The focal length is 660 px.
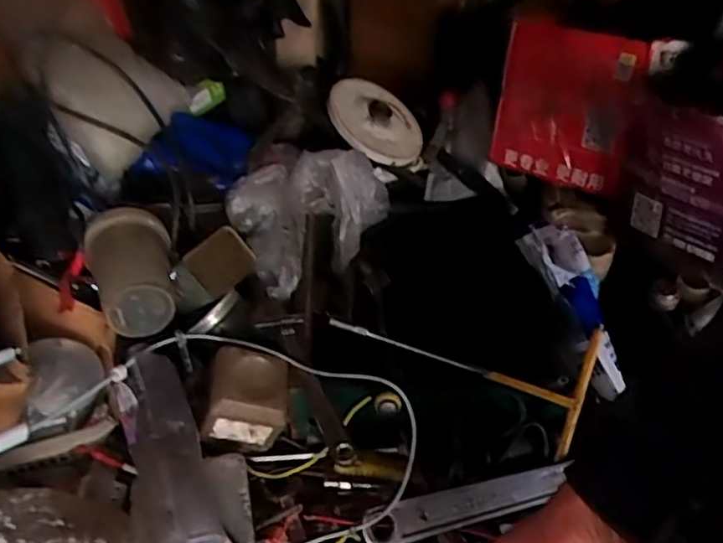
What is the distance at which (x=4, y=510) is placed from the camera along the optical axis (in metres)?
0.569

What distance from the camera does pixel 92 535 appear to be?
0.588 meters

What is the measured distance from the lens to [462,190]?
961 millimetres

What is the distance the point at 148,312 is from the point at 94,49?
0.401 metres

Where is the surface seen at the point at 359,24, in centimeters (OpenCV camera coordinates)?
(-0.3, -45.8, 122.3)

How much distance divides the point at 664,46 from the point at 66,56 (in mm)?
735

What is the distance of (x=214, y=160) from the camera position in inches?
36.30

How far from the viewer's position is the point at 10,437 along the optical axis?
1.779 ft

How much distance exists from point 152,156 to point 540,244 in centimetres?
51.9

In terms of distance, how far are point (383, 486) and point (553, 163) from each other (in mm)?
478

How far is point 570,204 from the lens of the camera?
2.815ft

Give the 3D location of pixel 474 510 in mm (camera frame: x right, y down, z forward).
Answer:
(110, 232, 638)

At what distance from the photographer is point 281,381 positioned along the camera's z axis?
697 millimetres

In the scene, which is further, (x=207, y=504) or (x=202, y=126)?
(x=202, y=126)

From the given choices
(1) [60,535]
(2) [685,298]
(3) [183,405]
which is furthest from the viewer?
(2) [685,298]

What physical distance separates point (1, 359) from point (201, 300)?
253 mm

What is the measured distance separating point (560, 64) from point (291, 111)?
379 mm

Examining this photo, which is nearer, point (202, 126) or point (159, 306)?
point (159, 306)

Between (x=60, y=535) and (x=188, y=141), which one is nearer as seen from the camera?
(x=60, y=535)

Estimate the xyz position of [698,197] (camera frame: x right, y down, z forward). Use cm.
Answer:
(36.1, -8.0, 70.6)

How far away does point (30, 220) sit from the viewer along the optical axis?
829 mm

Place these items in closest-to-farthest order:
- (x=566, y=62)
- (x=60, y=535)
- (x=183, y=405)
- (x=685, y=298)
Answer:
(x=60, y=535) < (x=183, y=405) < (x=685, y=298) < (x=566, y=62)

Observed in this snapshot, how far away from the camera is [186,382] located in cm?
69.6
